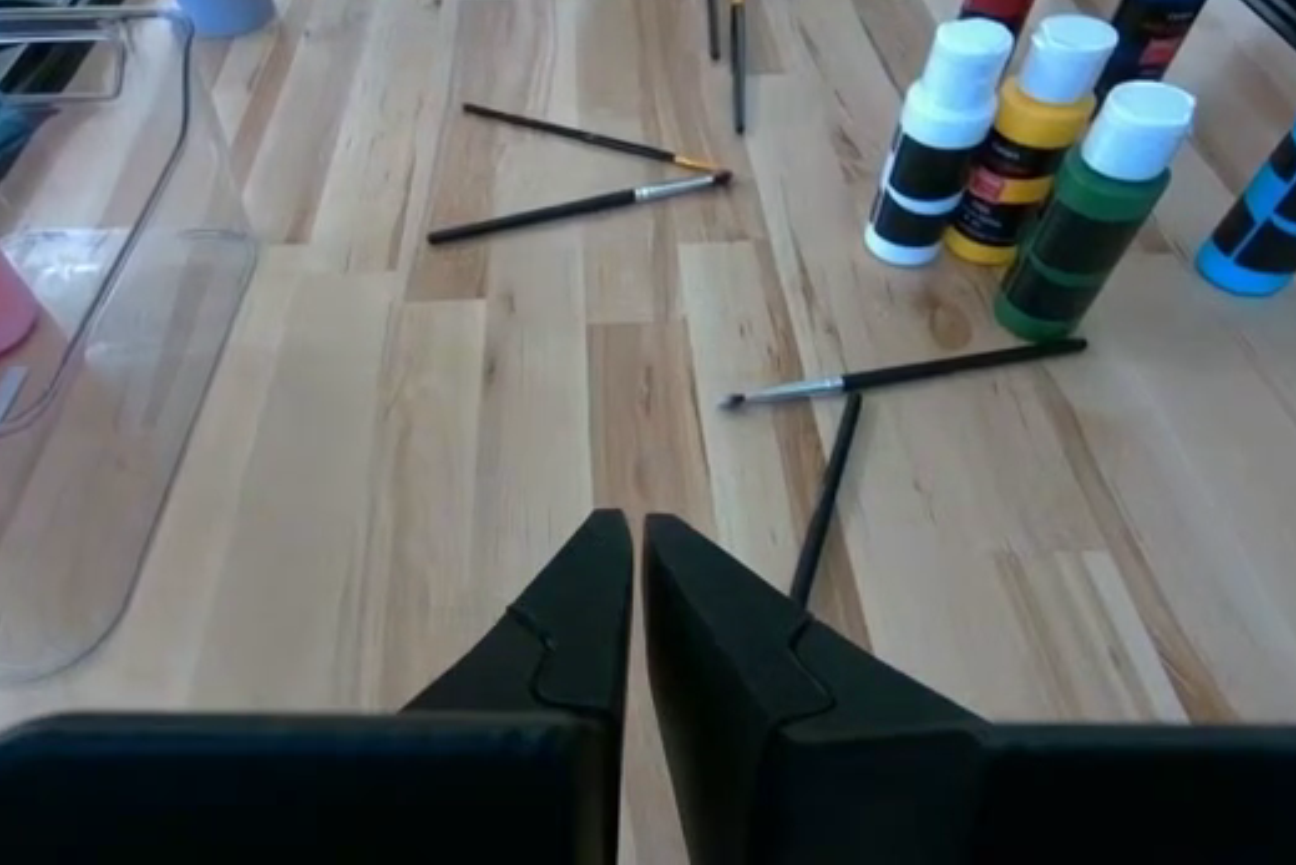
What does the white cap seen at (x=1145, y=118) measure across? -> About 0.026 meters.
